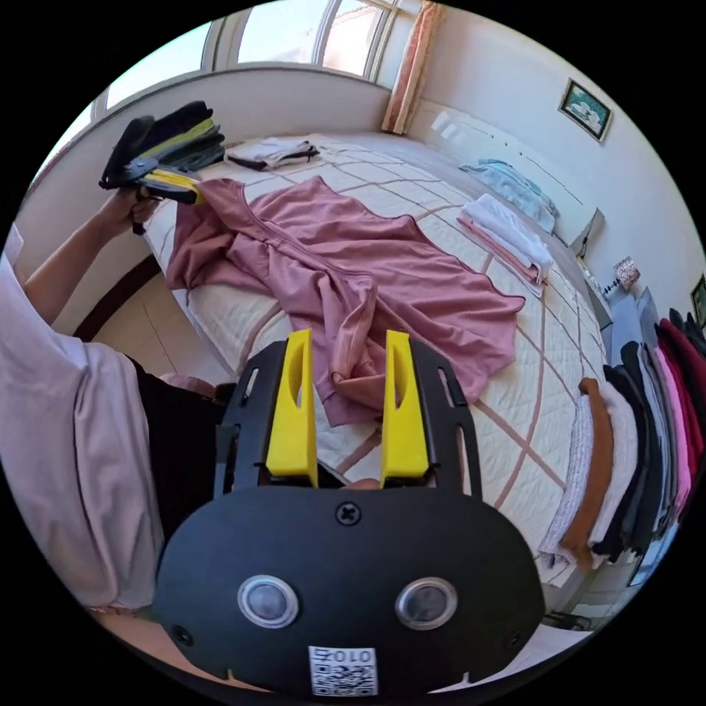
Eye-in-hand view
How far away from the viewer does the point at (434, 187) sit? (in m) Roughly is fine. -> roughly 0.71 metres
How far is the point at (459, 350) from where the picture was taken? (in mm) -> roughly 326 millimetres
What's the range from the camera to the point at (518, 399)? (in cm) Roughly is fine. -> roughly 31 centimetres
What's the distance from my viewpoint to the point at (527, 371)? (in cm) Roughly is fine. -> roughly 35 centimetres
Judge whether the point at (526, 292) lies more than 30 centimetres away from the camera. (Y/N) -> Y
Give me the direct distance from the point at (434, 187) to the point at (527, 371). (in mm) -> roughly 908 millimetres
